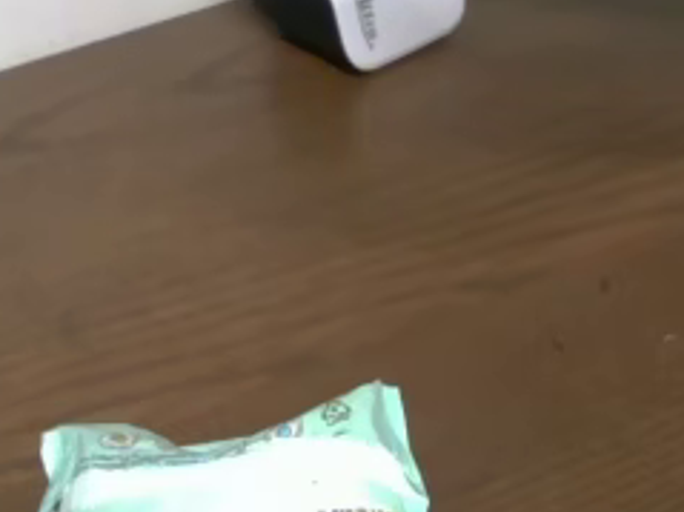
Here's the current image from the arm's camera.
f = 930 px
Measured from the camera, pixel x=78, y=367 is 349 mm away.
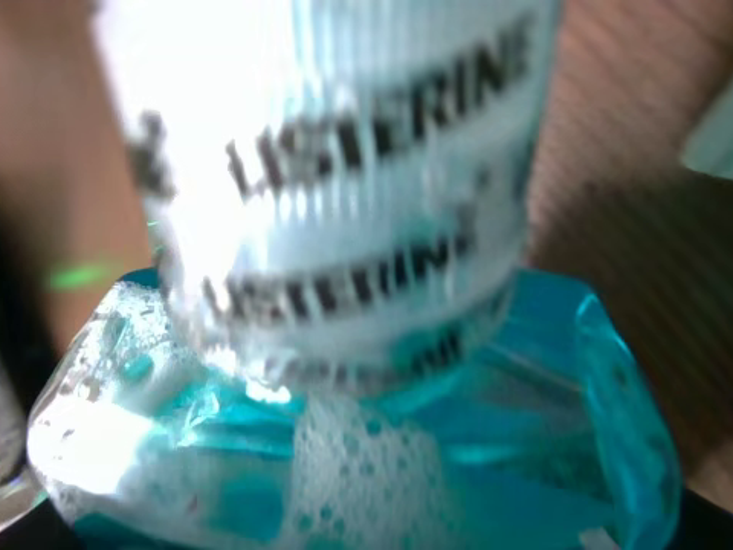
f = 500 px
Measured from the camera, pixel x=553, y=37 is 106 mm away.
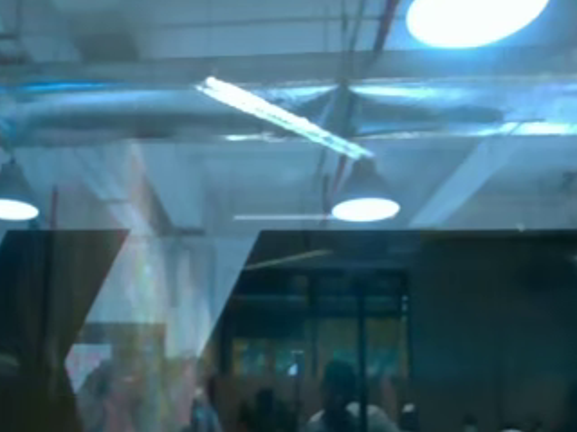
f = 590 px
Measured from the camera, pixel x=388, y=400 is 896 mm away.
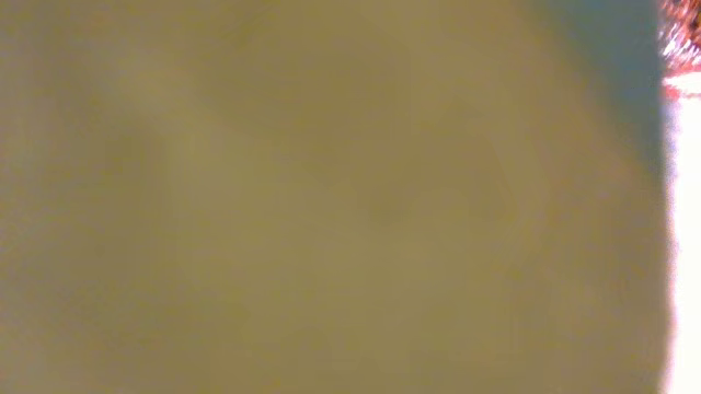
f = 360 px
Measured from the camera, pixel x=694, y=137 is 142 mm away.
